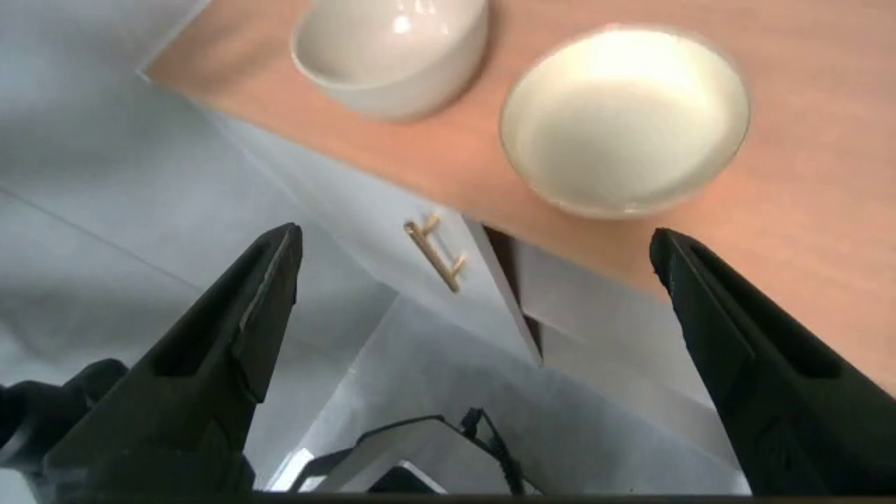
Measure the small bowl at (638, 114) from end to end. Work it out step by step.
Physical size ~ 16.0 cm
Endpoints: (519, 174), (734, 67)
Size in the image = sqrt((734 - 519)**2 + (174 - 67)**2) = 240 px
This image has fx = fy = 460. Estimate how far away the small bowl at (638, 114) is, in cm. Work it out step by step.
Depth = focal length * physical size / size in the image = 460 * 16.0 / 240 = 30.7 cm
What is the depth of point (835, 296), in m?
0.242
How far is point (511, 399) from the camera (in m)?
1.129
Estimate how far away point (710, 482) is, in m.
0.917
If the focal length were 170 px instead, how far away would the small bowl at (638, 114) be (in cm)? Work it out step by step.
Depth = focal length * physical size / size in the image = 170 * 16.0 / 240 = 11.3 cm
